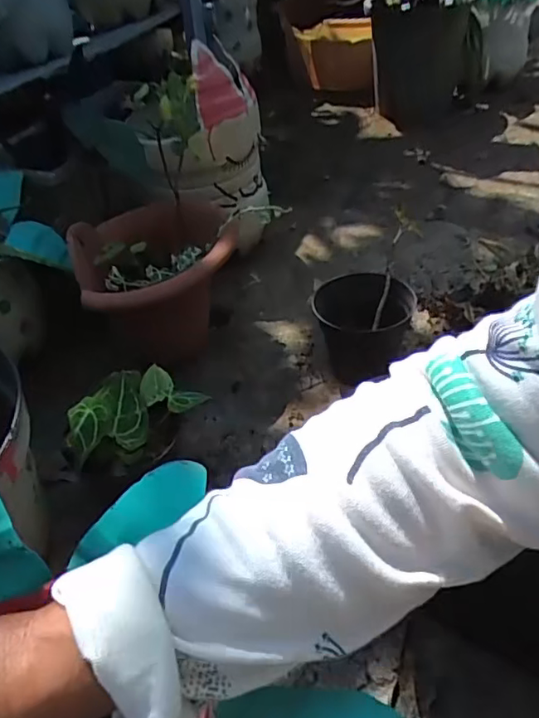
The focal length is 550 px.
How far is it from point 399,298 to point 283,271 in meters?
0.337

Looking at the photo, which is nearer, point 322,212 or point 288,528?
point 288,528

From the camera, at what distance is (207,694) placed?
209mm

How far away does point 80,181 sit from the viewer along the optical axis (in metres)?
0.952

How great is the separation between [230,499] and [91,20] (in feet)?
5.377

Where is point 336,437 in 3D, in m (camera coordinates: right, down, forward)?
(0.030, 0.035, 0.246)

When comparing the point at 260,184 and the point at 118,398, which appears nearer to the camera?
the point at 118,398

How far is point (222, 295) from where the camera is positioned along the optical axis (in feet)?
3.382

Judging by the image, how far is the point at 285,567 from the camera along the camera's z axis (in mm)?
212

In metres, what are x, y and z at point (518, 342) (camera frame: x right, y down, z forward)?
(0.096, -0.007, 0.214)

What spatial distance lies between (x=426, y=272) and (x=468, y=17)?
892 mm

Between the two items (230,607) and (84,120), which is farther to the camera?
(84,120)

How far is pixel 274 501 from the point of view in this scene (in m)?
0.225

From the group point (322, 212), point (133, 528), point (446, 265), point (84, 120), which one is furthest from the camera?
point (322, 212)

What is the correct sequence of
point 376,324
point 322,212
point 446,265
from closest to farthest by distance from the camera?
point 376,324, point 446,265, point 322,212

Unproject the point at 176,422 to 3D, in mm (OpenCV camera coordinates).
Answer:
(-112, 76, 665)

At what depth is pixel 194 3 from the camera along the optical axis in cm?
161.6

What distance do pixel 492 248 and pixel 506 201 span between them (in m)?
0.295

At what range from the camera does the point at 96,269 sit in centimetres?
78.4

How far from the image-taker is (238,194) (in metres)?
1.014

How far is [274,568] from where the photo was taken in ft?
0.692

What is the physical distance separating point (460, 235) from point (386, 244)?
0.149 metres

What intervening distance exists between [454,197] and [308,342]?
669 millimetres
